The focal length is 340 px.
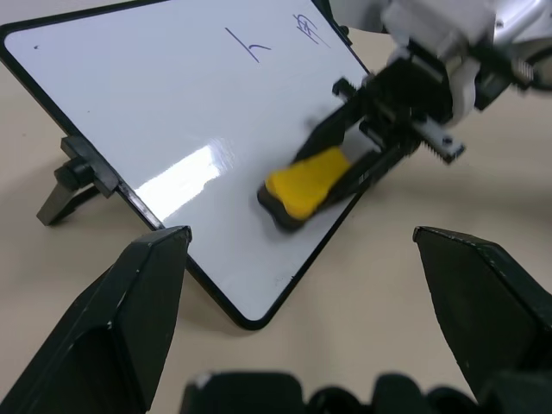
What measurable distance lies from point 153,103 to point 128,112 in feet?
0.053

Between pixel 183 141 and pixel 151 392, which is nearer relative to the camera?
pixel 151 392

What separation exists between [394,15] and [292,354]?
0.601 feet

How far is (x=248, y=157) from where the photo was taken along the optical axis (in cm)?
21.8

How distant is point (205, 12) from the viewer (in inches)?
9.47

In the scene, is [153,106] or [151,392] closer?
[151,392]

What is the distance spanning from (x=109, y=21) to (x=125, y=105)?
0.055m

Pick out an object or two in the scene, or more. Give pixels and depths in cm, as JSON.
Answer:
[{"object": "drawings", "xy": [250, 52], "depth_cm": 25.3}, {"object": "board", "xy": [172, 95], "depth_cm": 20.2}, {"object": "eraser", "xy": [307, 179], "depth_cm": 20.6}]

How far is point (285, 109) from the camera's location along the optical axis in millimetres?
254

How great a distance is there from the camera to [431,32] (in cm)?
16.5

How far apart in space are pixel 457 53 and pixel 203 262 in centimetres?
16.7

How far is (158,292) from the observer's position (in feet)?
0.250

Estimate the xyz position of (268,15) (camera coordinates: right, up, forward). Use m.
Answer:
(-0.007, 0.161, 0.281)

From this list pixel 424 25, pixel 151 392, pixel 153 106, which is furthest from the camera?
pixel 153 106

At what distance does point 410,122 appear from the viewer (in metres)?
0.203

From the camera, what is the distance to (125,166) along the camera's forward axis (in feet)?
0.565

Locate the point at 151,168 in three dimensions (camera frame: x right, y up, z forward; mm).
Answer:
(-66, 21, 180)

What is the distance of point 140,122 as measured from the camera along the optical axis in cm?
18.5
